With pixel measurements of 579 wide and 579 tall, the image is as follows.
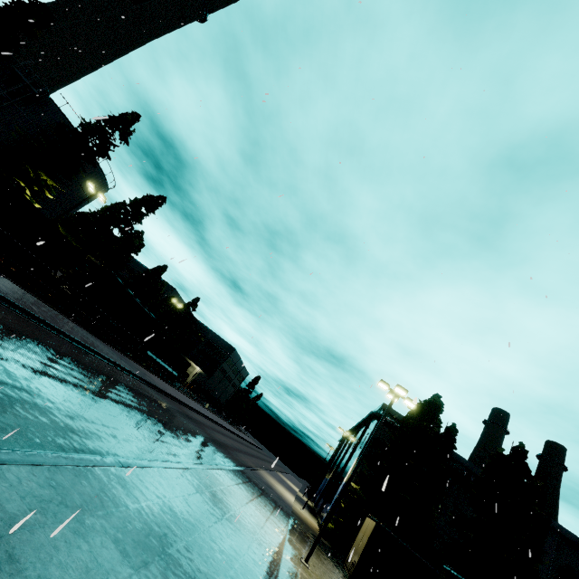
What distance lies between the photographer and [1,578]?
320 centimetres

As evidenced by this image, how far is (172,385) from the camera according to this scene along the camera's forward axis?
44.5 metres

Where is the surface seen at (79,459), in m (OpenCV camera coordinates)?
(-4.69, 3.78, 6.45)

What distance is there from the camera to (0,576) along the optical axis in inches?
126

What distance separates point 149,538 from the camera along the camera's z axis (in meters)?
5.92

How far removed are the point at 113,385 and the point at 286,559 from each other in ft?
40.8

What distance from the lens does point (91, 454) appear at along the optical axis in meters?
7.80

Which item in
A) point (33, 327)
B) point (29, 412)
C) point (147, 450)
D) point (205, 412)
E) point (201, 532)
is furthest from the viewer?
point (205, 412)

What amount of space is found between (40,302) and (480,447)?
54.9m

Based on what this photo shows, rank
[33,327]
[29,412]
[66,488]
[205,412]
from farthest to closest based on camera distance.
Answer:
[205,412] → [33,327] → [29,412] → [66,488]

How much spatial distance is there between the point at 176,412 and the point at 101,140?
28.5m

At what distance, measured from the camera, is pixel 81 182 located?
3444 cm

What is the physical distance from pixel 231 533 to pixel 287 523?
11.4m

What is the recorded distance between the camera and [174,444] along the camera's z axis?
15445 millimetres

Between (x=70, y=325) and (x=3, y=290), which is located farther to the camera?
(x=70, y=325)

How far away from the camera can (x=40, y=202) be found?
31.9 meters

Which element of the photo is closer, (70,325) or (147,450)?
(147,450)

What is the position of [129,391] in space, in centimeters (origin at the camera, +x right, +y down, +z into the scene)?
(-1033, 659, 1873)

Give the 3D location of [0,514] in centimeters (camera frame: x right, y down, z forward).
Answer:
(-386, 300, 386)

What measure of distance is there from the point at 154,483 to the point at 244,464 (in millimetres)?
25953

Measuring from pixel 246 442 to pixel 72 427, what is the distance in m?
67.6
